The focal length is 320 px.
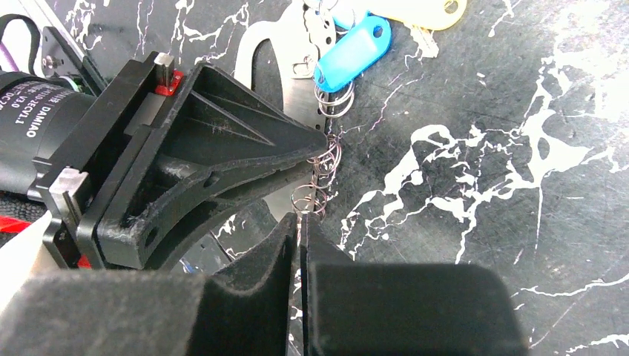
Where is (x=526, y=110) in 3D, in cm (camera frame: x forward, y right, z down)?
(14.2, 9.4, -3.1)

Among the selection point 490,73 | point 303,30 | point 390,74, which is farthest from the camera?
point 303,30

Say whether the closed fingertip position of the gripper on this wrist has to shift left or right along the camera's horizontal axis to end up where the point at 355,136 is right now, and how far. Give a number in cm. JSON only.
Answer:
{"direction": "right", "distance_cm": 3.2}

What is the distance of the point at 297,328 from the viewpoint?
26.7 cm

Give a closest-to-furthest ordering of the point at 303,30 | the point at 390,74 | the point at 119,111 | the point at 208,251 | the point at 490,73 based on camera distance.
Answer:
the point at 119,111 < the point at 490,73 < the point at 390,74 < the point at 303,30 < the point at 208,251

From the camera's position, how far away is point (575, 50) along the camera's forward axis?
0.13m

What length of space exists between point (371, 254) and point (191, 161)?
0.13 meters

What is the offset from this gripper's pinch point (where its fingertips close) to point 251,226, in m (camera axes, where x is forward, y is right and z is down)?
(0.117, -0.044, 0.020)

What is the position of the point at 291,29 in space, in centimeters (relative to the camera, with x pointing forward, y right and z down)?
(19.7, -1.4, -9.3)

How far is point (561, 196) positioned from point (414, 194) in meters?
0.07

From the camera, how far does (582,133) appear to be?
13.3cm

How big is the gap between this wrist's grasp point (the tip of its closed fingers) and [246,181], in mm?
31

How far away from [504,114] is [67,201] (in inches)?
6.82

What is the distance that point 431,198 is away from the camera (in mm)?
176

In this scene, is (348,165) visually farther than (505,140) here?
Yes

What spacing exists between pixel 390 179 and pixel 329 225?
0.06 m

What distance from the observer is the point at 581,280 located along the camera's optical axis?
147 millimetres

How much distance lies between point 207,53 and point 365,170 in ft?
0.50

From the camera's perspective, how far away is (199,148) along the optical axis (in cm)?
14.2

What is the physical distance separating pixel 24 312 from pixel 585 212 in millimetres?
183

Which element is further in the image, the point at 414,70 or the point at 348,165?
the point at 348,165

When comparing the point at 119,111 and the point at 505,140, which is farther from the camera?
the point at 505,140

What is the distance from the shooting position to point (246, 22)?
214 mm

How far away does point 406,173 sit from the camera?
0.18 m

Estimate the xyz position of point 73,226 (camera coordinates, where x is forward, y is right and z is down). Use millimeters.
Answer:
(104, -79, 15)

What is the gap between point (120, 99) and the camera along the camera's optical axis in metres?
0.12

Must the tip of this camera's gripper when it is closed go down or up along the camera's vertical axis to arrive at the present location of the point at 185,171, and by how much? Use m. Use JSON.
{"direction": "up", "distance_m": 0.021}
